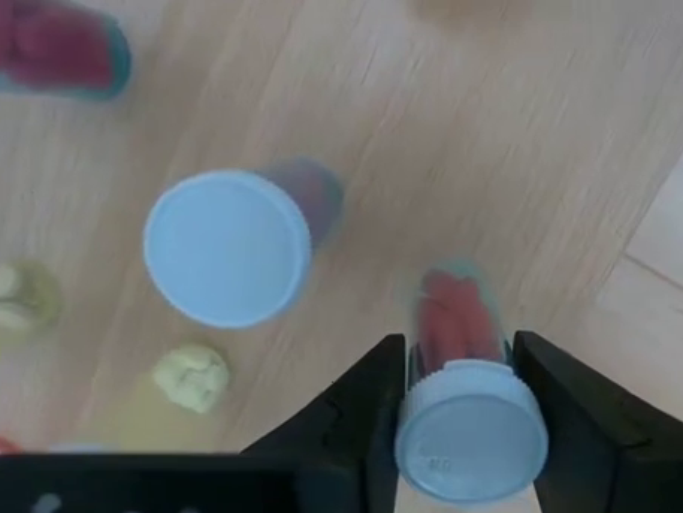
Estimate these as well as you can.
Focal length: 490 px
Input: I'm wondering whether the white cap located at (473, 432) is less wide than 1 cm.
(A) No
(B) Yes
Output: A
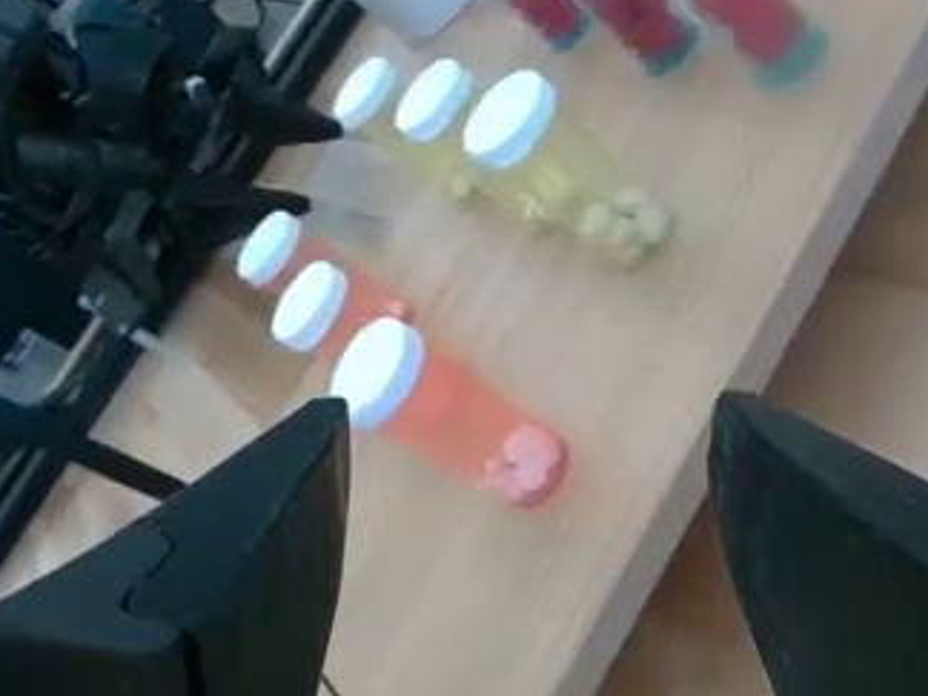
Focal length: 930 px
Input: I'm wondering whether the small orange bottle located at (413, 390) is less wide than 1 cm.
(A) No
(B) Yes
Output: A
